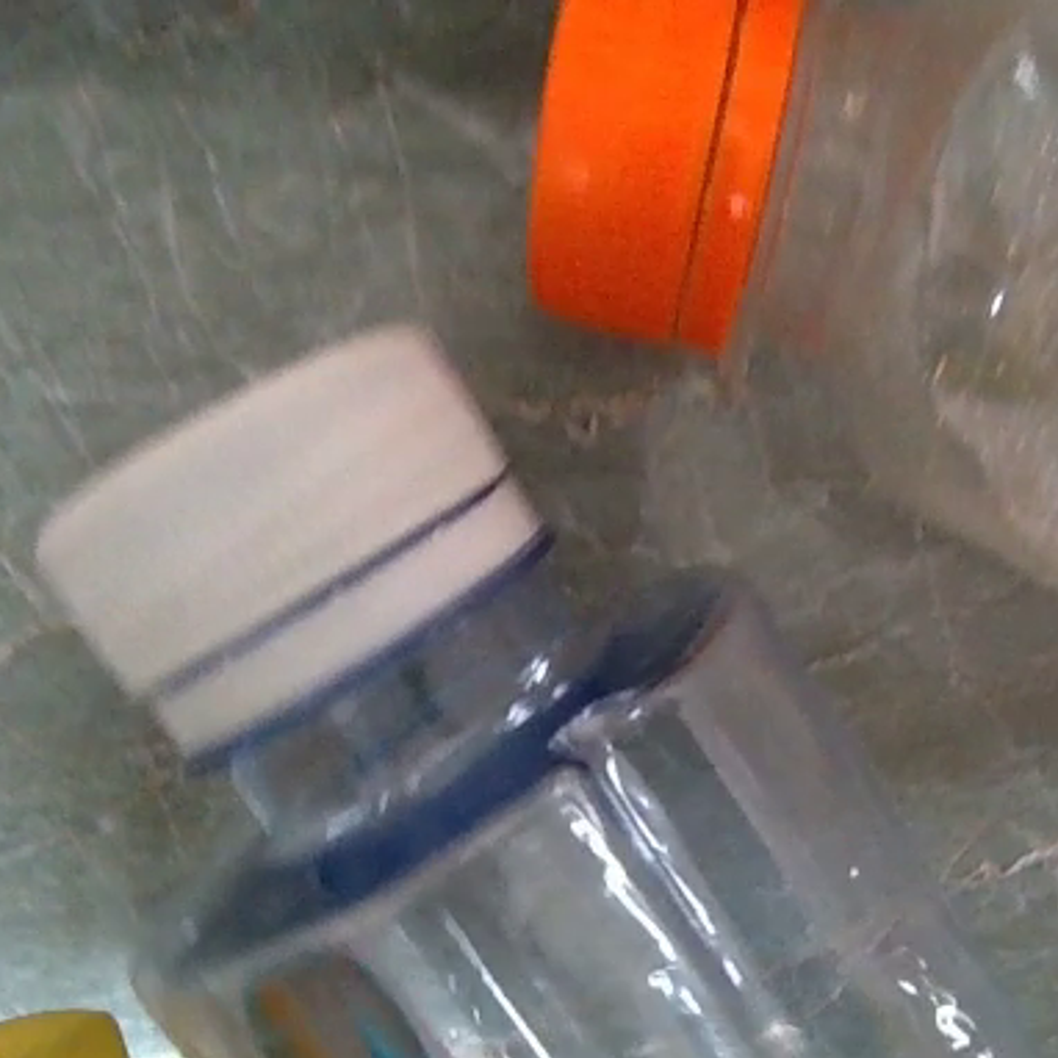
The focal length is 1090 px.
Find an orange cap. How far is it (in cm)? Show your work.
Location: (668, 90)
Endpoints: (538, 136), (767, 178)
Size in the image = √((767 − 538)² + (178 − 136)²) = 233 px
Actual size ≈ 1.7 cm
Depth = focal length × actual size / size in the image = 1090 × 1.7 / 233 = 8.0 cm
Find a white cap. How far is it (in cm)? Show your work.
Location: (256, 552)
Endpoints: (209, 411), (365, 660)
Size in the image = √((365 − 209)² + (660 − 411)²) = 294 px
Actual size ≈ 1.8 cm
Depth = focal length × actual size / size in the image = 1090 × 1.8 / 294 = 6.7 cm
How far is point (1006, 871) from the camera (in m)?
0.128
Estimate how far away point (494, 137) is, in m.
0.104
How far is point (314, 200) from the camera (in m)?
0.103
